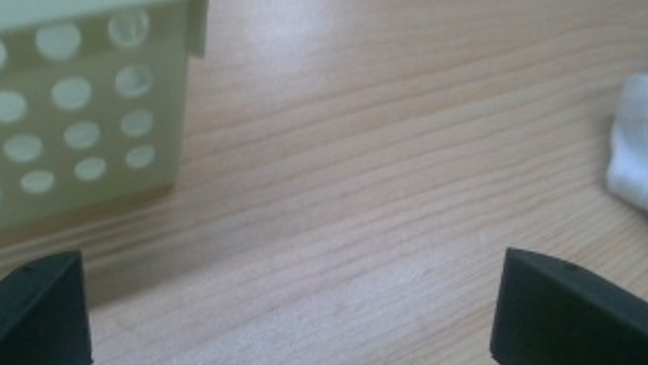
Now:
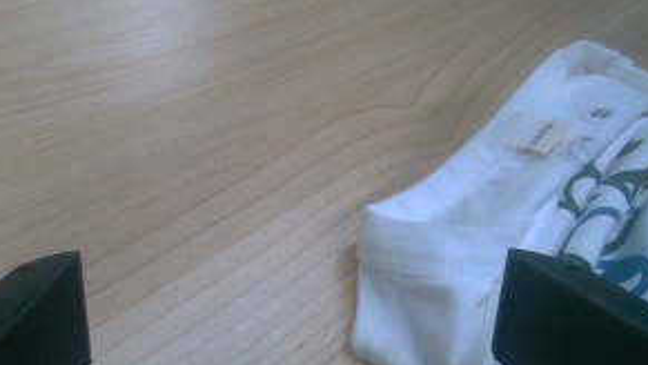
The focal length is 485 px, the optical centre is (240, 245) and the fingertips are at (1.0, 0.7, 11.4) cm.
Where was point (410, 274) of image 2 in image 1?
out of view
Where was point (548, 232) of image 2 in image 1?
out of view
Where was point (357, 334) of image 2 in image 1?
[612, 170]
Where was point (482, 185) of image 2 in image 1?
out of view
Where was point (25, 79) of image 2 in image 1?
out of view
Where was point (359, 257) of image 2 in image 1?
[618, 114]
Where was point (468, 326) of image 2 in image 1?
out of view
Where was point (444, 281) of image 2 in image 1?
out of view
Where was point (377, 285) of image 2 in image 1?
[635, 136]
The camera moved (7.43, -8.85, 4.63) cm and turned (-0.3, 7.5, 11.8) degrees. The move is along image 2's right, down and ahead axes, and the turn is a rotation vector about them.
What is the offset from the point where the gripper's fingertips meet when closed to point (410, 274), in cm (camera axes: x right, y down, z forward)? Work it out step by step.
In image 1: out of view, so can't triangulate
Depth by eye: about 15.4 cm
Right of the camera = (x - centre x) * depth / focal length = (410 - 240) * 15.4 / 485 = 5.4 cm
Down from the camera = (y - centre y) * depth / focal length = (274 - 245) * 15.4 / 485 = 0.9 cm
Offset = (right, down, depth) - fingertips = (5.4, 0.9, 15.4) - (1.0, 0.7, 11.4) = (4.4, 0.2, 4.0) cm
Between the fingers? no
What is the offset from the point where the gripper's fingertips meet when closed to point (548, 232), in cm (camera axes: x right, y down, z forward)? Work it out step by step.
In image 1: out of view, so can't triangulate
Depth by eye: about 15.1 cm
Right of the camera = (x - centre x) * depth / focal length = (548 - 240) * 15.1 / 485 = 9.6 cm
Down from the camera = (y - centre y) * depth / focal length = (232 - 245) * 15.1 / 485 = -0.4 cm
Offset = (right, down, depth) - fingertips = (9.6, -0.4, 15.1) - (1.0, 0.7, 11.4) = (8.6, -1.1, 3.7) cm
Between the fingers? no
